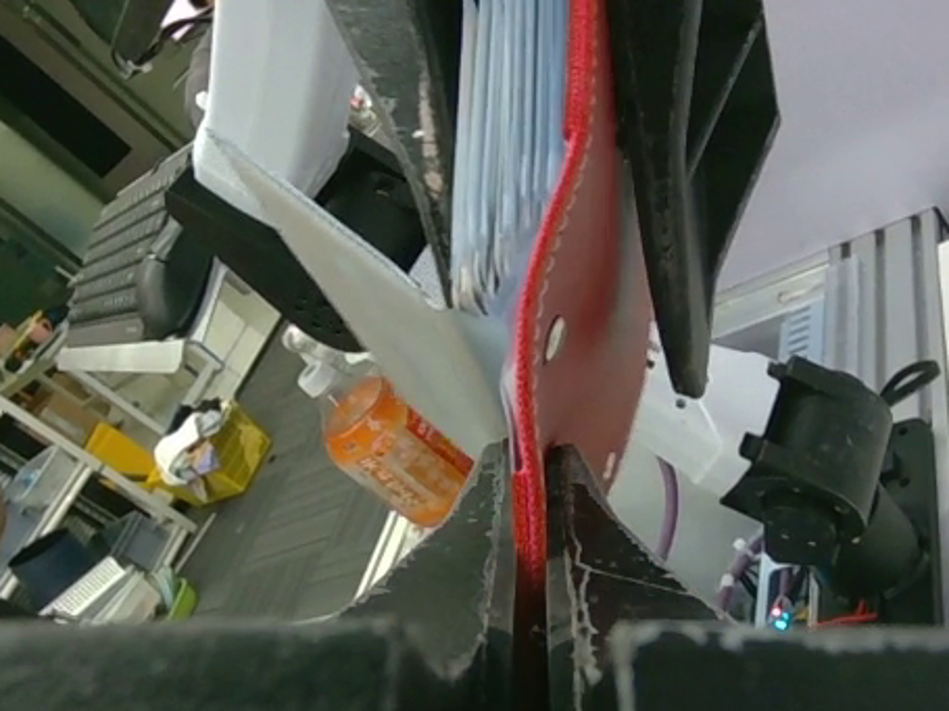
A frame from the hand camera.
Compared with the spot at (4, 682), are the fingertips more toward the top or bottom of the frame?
top
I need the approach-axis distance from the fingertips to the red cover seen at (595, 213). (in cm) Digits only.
2.5
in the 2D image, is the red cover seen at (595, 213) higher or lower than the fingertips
higher
